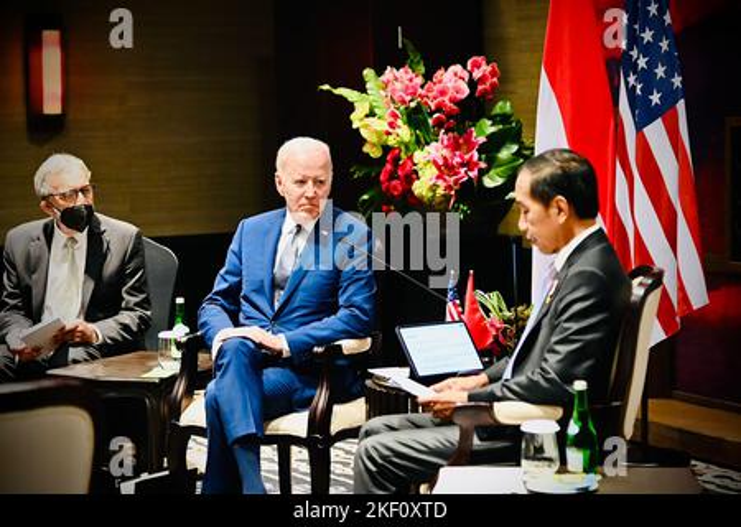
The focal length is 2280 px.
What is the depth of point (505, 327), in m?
9.03
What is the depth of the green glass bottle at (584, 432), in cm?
632.8
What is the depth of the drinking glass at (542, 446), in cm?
610.4
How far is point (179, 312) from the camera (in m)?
9.21
